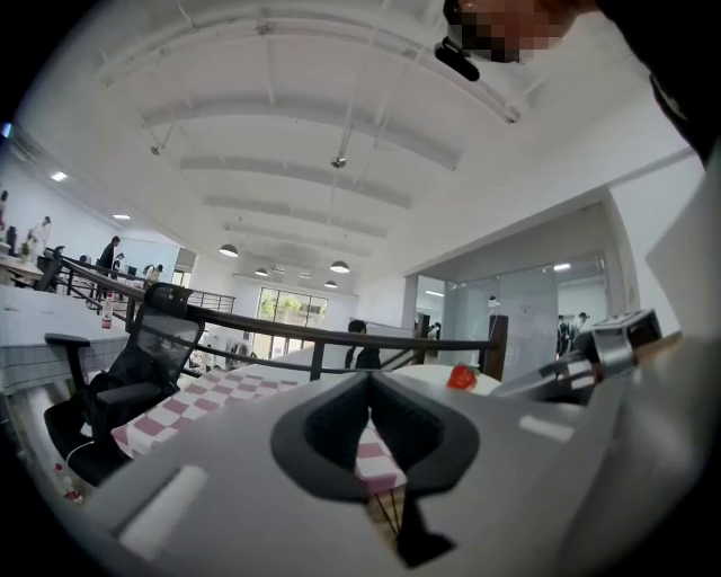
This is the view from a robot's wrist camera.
Prompt: Range to the spot at pixel (397, 292)?
[A] 8.86 metres
[B] 1.85 metres
[C] 4.05 metres
Response: C

Prompt: Measure the straight-line distance from the spot at pixel (296, 185) to the spot at pixel (420, 293).
[A] 16.58 metres
[B] 34.29 metres
[C] 8.02 metres
[D] 3.88 metres
Response: D

Prompt: What is the depth value of the spot at pixel (420, 293)?
[A] 6.65 metres
[B] 4.28 metres
Response: B

Prompt: What is the Euclidean distance between the spot at pixel (397, 292) and the spot at pixel (283, 262)?
[A] 2.63 metres
[B] 4.09 metres
Response: B

Prompt: How far off is the spot at pixel (296, 185) from whoever took this picture?
[A] 3.16 metres
[B] 0.66 metres
[C] 1.44 metres
Response: A

